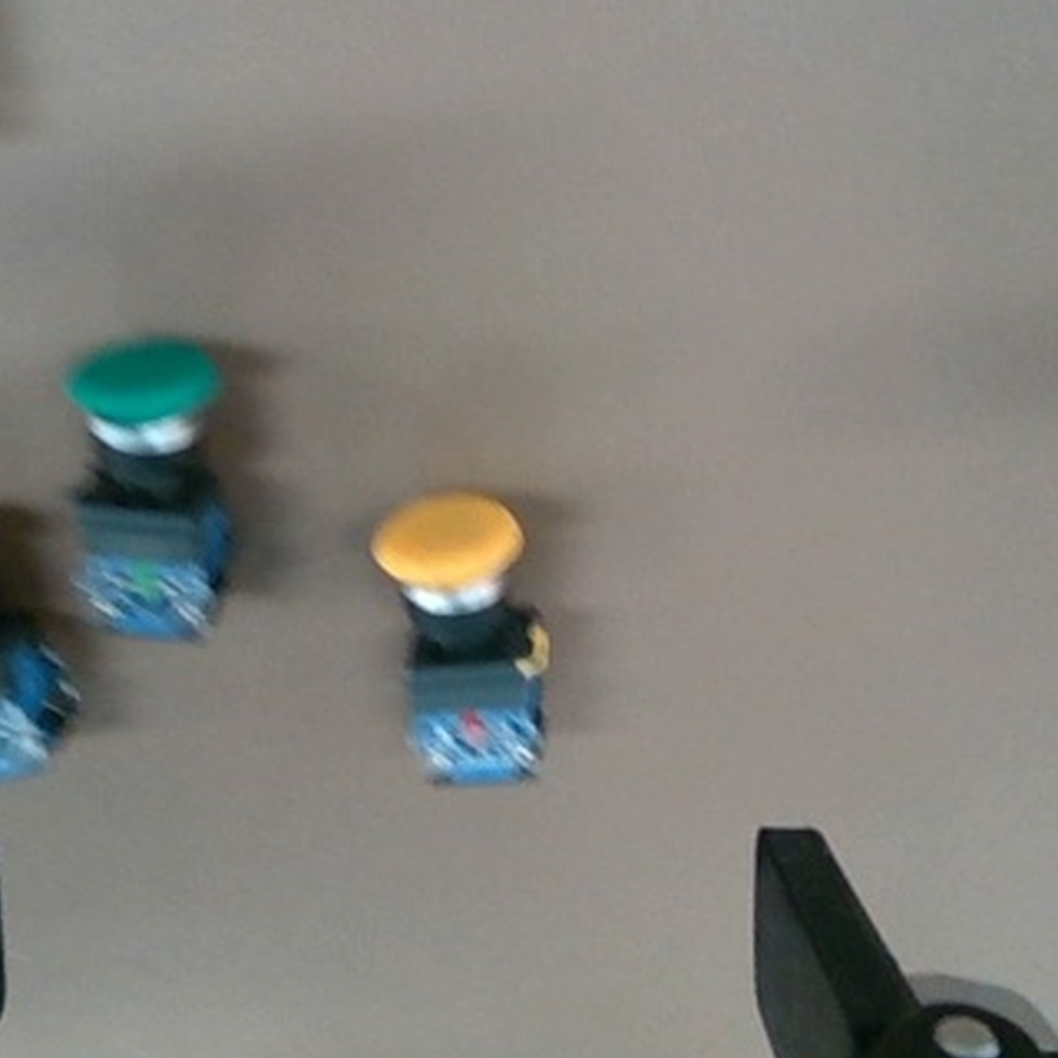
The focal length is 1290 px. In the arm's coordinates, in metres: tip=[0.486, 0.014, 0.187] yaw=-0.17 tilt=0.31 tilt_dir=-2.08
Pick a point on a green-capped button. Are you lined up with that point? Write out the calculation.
Green-capped button: pixel (137, 381)
Spot straight below the gripper: (502, 341)
Gap right in the image ~ -0.094 m
Gap up in the image ~ -0.004 m
Image right, in the arm's axes = (cos(yaw), sin(yaw)) = (cos(-0.17), sin(-0.17)) = (0.986, -0.169)
Image up, in the arm's axes = (-sin(yaw), cos(yaw)) = (0.169, 0.986)
Move = gap right * image right + gap up * image up = -0.094 * (0.986, -0.169) + (-0.004) * (0.169, 0.986) = (-0.093, 0.012) m
Target = tip + move = (0.486, 0.014) + (-0.093, 0.012) = (0.393, 0.026) m
Distance to move = sqrt((-0.093)**2 + 0.012**2) = 0.094 m
Lined up (within 0.02 m)? 0.094 >= 0.02, so no
